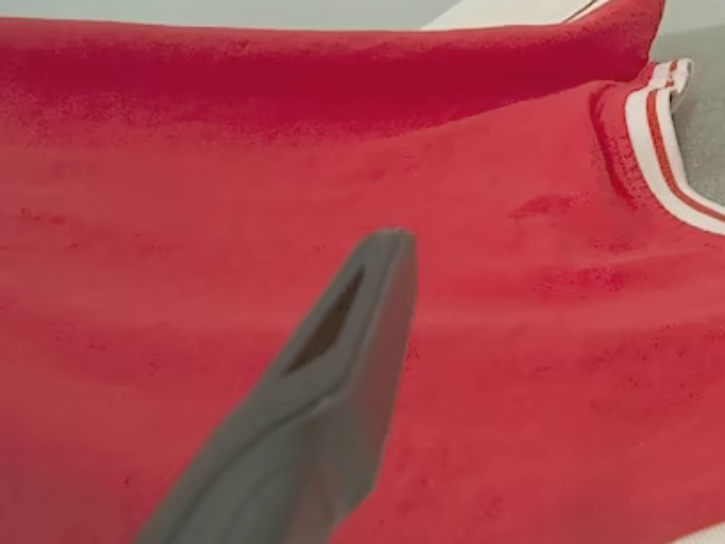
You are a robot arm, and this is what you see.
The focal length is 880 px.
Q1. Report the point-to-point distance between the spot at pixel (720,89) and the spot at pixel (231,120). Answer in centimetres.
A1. Looks like 19.1 cm.

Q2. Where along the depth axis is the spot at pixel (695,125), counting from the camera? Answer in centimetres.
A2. Roughly 31.7 cm from the viewpoint.

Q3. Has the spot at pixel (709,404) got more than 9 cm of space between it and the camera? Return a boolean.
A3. true

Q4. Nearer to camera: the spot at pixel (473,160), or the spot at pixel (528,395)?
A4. The spot at pixel (528,395) is nearer the lens.

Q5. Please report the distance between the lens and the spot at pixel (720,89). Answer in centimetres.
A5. Looks like 33.6 cm.

